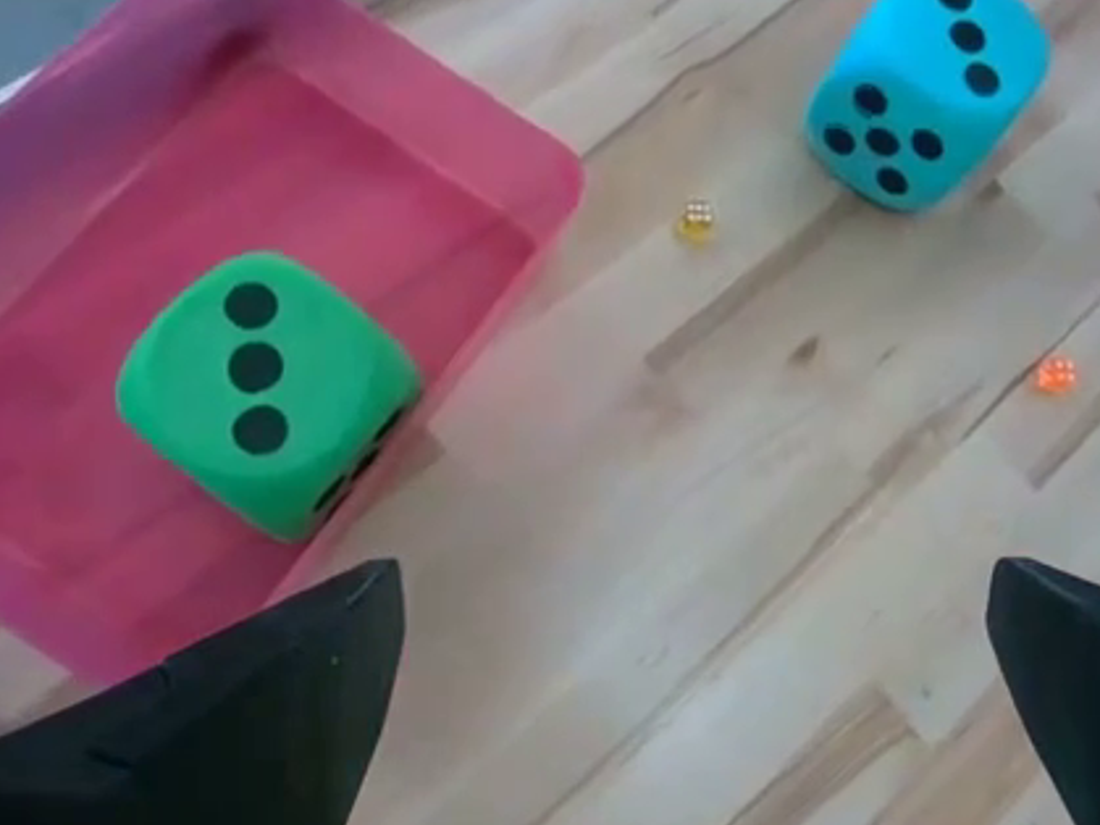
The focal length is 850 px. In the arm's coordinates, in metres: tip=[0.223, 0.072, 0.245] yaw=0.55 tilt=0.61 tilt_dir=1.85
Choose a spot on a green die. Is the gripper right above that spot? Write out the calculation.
Green die: pixel (266, 390)
Where the gripper would land: (540, 630)
Offset right in the image ≈ -0.100 m
Offset up in the image ≈ 0.076 m
Image right, in the arm's axes = (cos(yaw), sin(yaw)) = (cos(0.55), sin(0.55)) = (0.853, 0.523)
Image up, in the arm's axes = (-sin(yaw), cos(yaw)) = (-0.523, 0.853)
Move = offset right × image right + offset up × image up = -0.100 × (0.853, 0.523) + 0.076 × (-0.523, 0.853) = (-0.125, 0.013) m
Target = tip + move = (0.223, 0.072) + (-0.125, 0.013) = (0.098, 0.085) m
Distance to move = √((-0.125)² + 0.013²) = 0.126 m
Lined up (within 0.02 m)? 0.126 ≥ 0.02, so no
